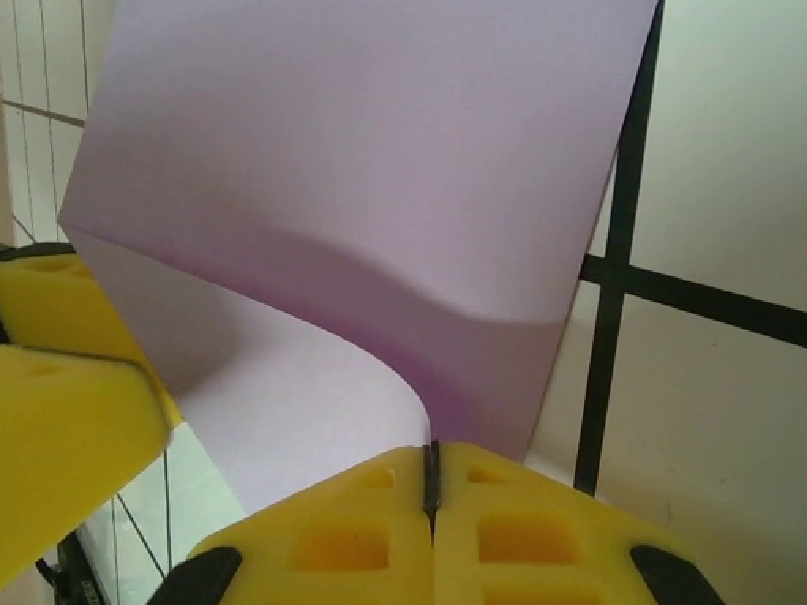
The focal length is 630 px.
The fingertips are 2 cm off the work surface.
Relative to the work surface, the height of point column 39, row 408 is 6 cm.
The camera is 8 cm above the work surface.
